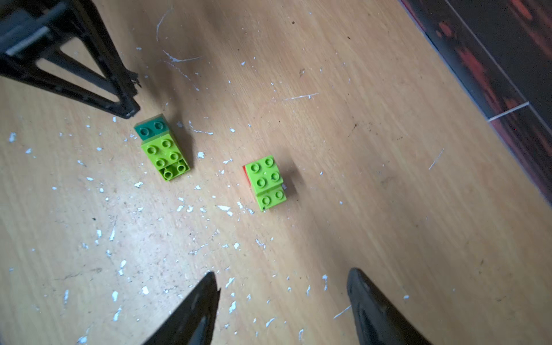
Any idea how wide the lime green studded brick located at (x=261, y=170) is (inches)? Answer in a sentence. The span of the lime green studded brick located at (x=261, y=170) from edge to edge is 1.3 inches.
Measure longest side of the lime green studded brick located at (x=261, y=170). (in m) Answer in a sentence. Measured along its longest side, the lime green studded brick located at (x=261, y=170) is about 0.052 metres.
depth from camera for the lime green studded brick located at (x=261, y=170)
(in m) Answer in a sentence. Looking through the camera, the lime green studded brick located at (x=261, y=170) is about 0.205 metres away.
